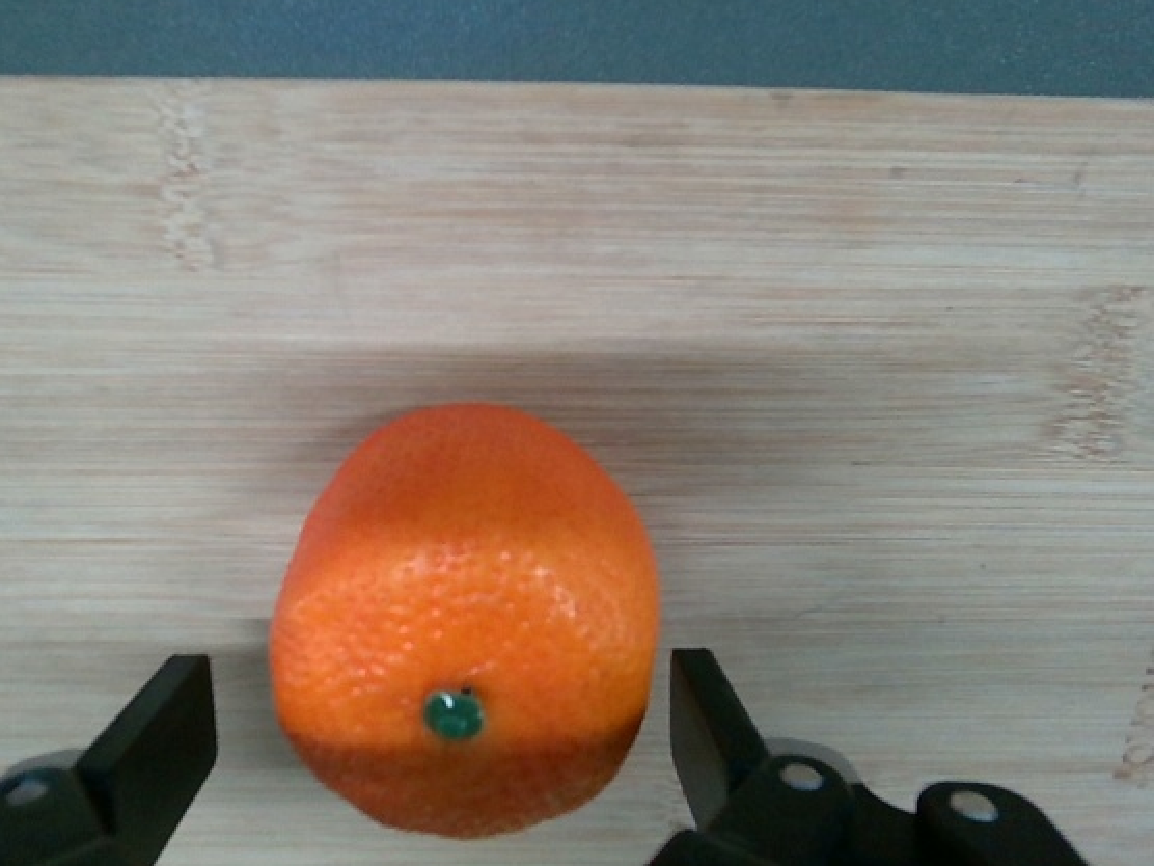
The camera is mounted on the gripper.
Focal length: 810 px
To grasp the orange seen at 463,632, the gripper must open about 59 millimeters.
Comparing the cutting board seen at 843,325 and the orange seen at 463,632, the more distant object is the cutting board.
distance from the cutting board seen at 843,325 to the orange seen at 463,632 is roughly 99 millimeters
